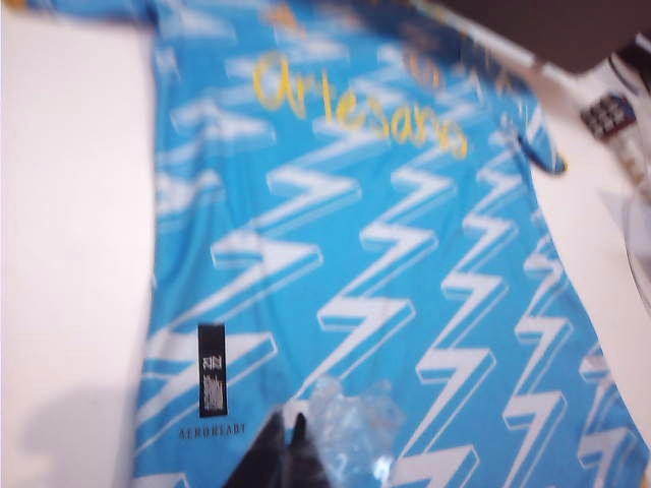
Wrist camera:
Operator: The spot at (290, 133) or the small black label seen at (212, 369), farther from camera?
Robot: The spot at (290, 133).
Operator: whats closer to the camera the spot at (231, 372) or the spot at (172, 122)
Robot: The spot at (231, 372).
Operator: Kindly provide the distance between the spot at (231, 372) and the small black label seen at (212, 369). In centimetres, please.
Robot: Approx. 1.2 centimetres.
Operator: The spot at (151, 299) or the spot at (78, 39): which one is nearer the camera?
Robot: The spot at (151, 299).
Operator: What's the distance from my viewpoint to the spot at (574, 349) (centimetres)?
Robot: Approx. 48.5 centimetres.
Operator: Let me know the depth of the spot at (142, 290). In centimetres, please.
Robot: Approx. 27.6 centimetres.
Operator: Estimate, in the real 3D scene, the distance from the spot at (290, 133) to the spot at (142, 290). In centimetres, please.
Robot: Approx. 19.7 centimetres.
